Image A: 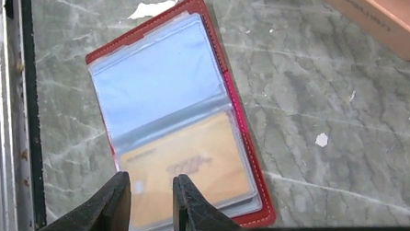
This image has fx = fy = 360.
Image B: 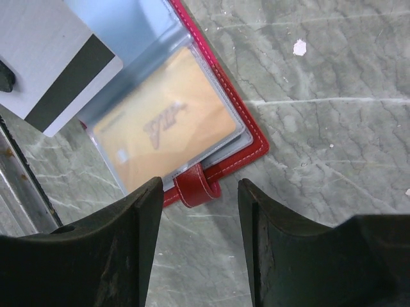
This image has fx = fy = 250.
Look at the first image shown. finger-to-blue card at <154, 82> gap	5 inches.
